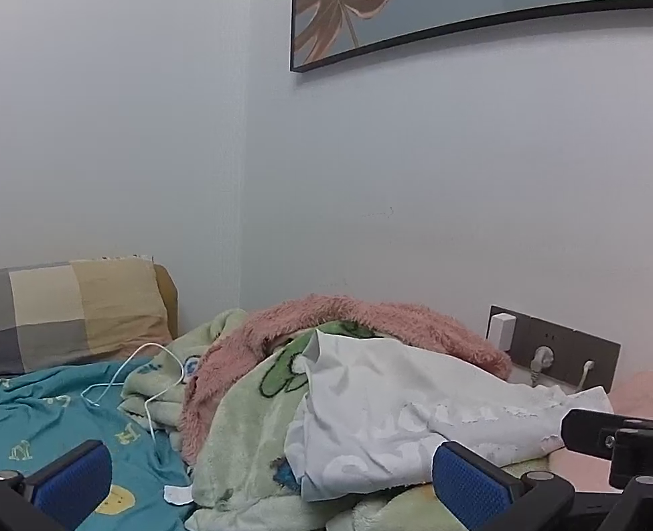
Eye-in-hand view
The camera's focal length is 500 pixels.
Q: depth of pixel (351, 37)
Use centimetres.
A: about 112.8cm
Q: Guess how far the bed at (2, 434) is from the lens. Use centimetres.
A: about 70.9cm
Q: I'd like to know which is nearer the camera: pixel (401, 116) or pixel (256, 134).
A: pixel (401, 116)
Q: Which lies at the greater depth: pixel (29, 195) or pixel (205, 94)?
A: pixel (205, 94)
